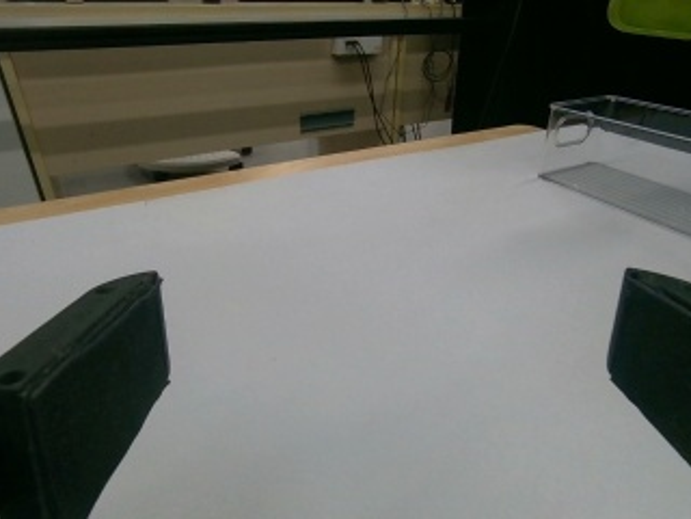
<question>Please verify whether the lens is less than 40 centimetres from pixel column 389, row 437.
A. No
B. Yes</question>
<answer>B.</answer>
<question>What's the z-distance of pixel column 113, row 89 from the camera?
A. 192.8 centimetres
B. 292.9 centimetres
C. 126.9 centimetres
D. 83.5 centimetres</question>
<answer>C.</answer>
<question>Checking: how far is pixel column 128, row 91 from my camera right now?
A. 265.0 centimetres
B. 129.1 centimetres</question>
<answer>B.</answer>
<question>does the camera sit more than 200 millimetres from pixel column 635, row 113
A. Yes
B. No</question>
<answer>A.</answer>
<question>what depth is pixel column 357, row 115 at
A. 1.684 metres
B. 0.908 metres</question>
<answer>A.</answer>
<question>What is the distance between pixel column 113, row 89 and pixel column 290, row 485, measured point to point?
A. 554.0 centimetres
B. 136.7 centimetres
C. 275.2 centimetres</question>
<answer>B.</answer>
